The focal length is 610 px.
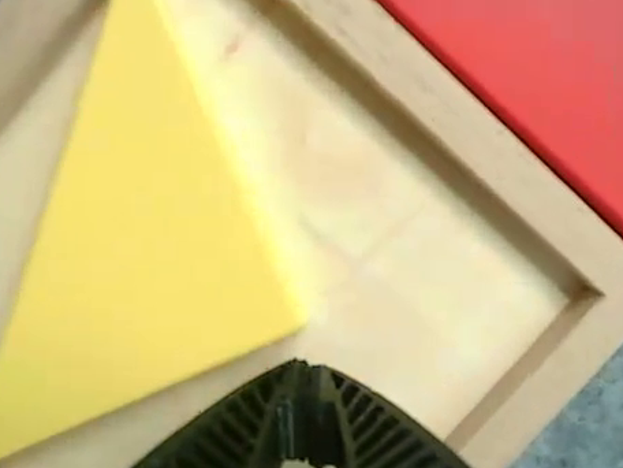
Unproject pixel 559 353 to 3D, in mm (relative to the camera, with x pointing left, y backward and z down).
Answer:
(-47, -113, 22)

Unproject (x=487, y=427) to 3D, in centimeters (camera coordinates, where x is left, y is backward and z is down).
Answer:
(-3.4, -11.5, 3.7)

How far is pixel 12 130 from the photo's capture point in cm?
11.3

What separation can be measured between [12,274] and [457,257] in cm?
8.2

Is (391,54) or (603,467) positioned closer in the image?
(391,54)

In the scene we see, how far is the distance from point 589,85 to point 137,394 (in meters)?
0.099

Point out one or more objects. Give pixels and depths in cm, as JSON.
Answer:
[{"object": "wooden tray", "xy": [469, 138], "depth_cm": 10.8}]

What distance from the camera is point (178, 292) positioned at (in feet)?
0.371

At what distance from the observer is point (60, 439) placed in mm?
121

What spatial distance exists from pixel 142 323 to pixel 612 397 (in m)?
0.096

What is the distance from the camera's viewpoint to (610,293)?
11.1 cm

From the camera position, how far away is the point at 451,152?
109mm

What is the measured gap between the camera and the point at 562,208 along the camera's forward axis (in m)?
0.109

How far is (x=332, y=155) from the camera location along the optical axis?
115mm

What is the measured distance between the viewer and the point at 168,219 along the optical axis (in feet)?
0.365
